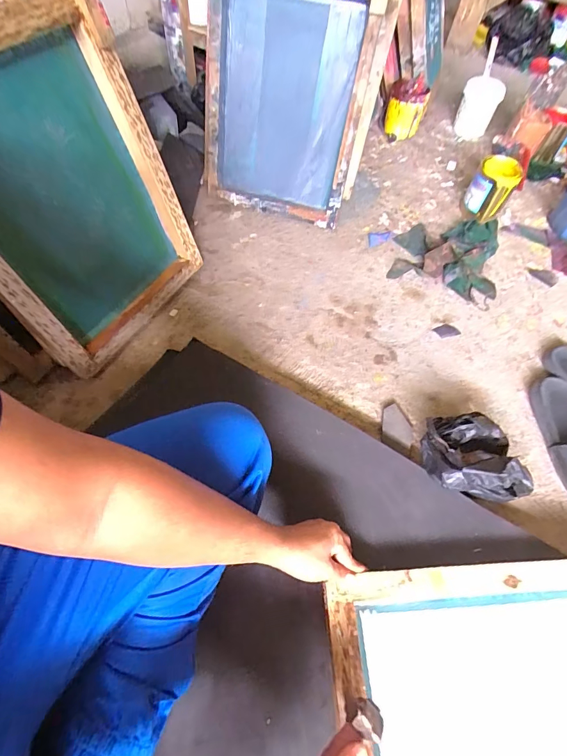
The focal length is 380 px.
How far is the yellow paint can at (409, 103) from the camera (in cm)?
124.2
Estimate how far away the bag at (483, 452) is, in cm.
64.3
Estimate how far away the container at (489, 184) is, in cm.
100.8
